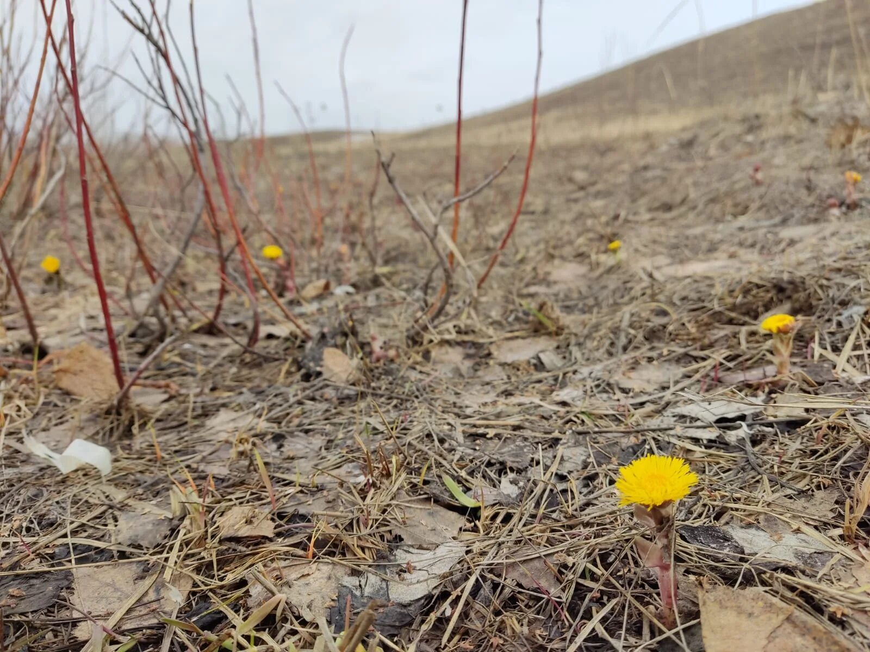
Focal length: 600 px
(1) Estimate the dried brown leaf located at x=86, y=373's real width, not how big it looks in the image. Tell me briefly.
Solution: Looks like 3.3 cm.
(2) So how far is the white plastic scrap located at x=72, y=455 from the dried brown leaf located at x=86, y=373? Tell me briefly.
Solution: Approximately 9.1 cm.
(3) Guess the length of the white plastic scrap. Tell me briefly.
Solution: Estimated 4.3 cm.
